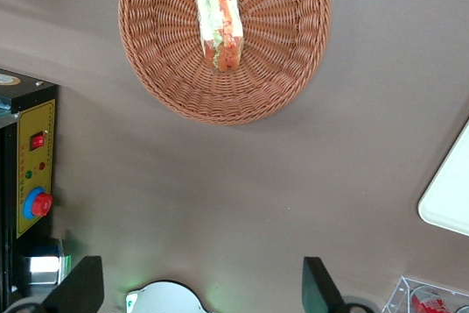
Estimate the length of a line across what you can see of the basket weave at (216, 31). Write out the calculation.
Actual size ≈ 29.0 cm
Edge pixels: (120, 31), (327, 31)
Apparent size = 327 − 120 = 207 px
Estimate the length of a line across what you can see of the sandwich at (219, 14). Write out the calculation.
Actual size ≈ 4.8 cm
Edge pixels: (199, 17), (238, 13)
Apparent size = √((238 − 199)² + (17 − 13)²) = 39 px
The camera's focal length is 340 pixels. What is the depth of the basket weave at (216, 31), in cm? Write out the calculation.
Depth = focal length × actual size / apparent size = 340 × 29.0 / 207 = 47.6 cm
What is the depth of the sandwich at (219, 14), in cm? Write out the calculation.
Depth = focal length × actual size / apparent size = 340 × 4.8 / 39 = 41.8 cm
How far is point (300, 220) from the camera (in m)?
0.631
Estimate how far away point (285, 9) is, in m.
0.492
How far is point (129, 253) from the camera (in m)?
0.703
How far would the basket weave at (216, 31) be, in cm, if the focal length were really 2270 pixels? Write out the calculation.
Depth = focal length × actual size / apparent size = 2270 × 29.0 / 207 = 318.0 cm
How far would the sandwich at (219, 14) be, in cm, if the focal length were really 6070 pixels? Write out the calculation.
Depth = focal length × actual size / apparent size = 6070 × 4.8 / 39 = 747.1 cm
